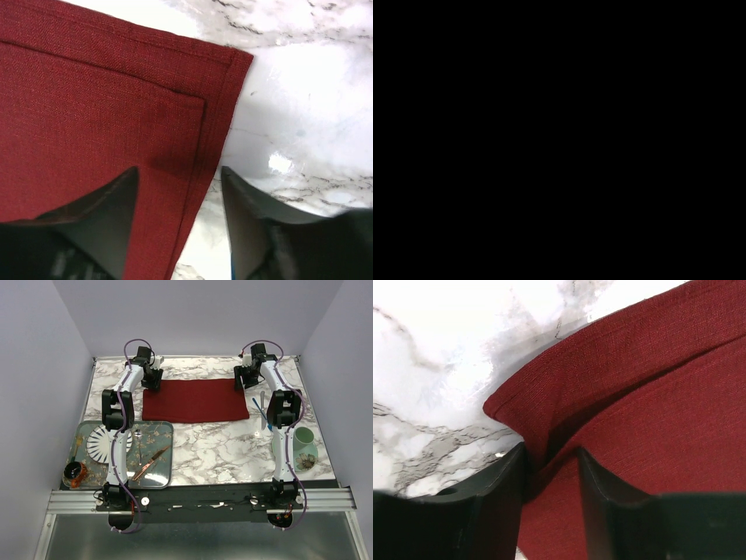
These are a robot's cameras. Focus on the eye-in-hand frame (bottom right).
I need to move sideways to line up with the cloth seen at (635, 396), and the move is 5.4 cm right.
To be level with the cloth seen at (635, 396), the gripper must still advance 2.5 cm.
